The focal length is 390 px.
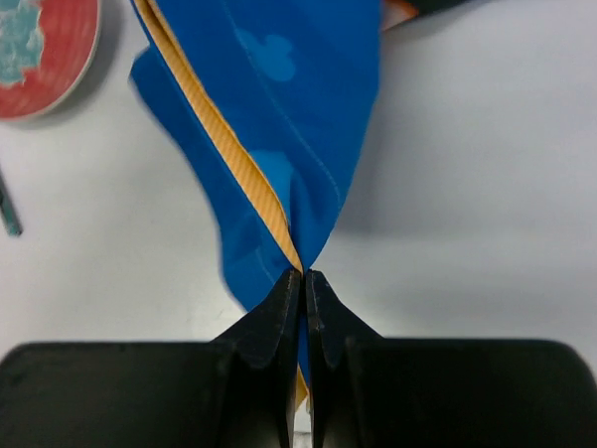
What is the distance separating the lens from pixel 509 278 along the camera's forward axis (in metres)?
0.34

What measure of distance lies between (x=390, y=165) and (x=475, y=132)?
80mm

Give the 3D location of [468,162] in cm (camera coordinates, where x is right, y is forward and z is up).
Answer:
(15.3, 34.9, 5.5)

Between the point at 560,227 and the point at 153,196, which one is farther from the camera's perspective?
the point at 153,196

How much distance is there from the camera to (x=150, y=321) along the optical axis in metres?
0.41

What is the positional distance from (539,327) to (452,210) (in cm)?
12.6

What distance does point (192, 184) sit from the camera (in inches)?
15.77

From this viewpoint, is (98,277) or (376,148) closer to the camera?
(376,148)

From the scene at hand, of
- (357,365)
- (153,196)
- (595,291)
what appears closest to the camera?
(357,365)

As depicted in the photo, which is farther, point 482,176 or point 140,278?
point 140,278

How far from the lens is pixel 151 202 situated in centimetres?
41.0

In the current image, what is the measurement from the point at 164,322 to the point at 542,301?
14.18 inches

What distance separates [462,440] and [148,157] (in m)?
0.43

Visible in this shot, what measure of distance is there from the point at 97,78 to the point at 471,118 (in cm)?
38.7

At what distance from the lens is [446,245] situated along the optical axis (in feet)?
1.15

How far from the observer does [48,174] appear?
0.44 meters

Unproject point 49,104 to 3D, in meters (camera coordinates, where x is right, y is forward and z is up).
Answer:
(-0.261, 0.408, 0.125)

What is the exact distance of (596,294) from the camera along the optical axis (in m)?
0.33

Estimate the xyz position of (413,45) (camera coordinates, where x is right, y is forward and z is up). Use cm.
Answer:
(10.6, 35.8, 16.5)

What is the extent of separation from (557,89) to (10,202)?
57.3 centimetres

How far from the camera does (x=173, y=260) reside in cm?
40.4

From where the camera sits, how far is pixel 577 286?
12.99 inches

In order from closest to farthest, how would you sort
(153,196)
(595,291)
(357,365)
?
(357,365) → (595,291) → (153,196)
